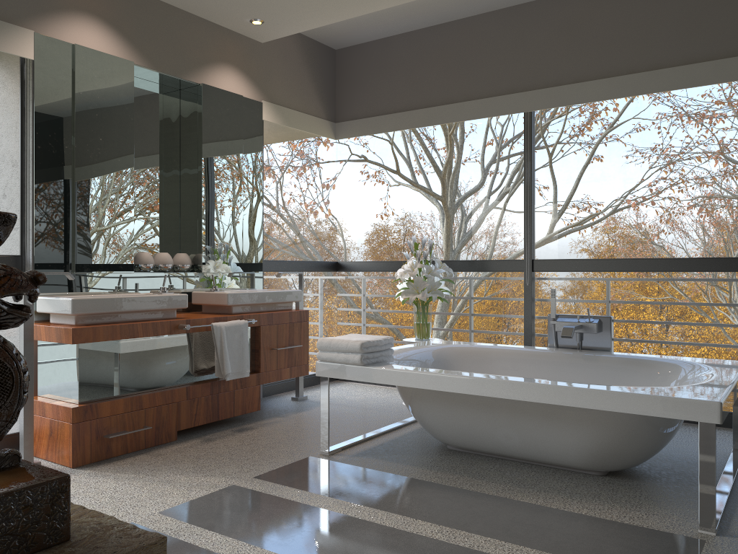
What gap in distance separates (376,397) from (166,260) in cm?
194

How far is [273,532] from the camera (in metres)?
2.43

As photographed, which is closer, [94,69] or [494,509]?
[494,509]

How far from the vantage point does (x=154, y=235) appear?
4.43m

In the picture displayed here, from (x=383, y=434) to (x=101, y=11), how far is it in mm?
3080

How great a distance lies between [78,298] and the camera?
3311mm

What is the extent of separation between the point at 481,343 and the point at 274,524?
7.20 feet

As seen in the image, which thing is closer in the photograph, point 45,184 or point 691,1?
point 45,184

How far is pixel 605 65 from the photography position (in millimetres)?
4453

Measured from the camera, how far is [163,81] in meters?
4.41

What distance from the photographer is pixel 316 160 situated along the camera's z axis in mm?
17267

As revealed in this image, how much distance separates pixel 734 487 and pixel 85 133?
3.89 m

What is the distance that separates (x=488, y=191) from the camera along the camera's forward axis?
1816 centimetres

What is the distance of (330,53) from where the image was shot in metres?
5.73

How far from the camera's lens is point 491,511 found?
104 inches

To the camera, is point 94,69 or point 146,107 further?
point 146,107

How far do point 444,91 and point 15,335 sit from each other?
17.1ft

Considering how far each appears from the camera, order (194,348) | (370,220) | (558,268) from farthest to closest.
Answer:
(370,220) → (558,268) → (194,348)

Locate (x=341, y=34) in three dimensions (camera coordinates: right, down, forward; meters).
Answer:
(-0.24, -2.00, 5.41)

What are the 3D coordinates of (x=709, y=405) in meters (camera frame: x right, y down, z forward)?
(1.28, 0.51, 2.41)

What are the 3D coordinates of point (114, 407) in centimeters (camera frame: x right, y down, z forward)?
(-136, 73, 341)

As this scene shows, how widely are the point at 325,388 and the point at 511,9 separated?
10.6ft

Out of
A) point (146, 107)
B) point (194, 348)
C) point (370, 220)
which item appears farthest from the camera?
point (370, 220)
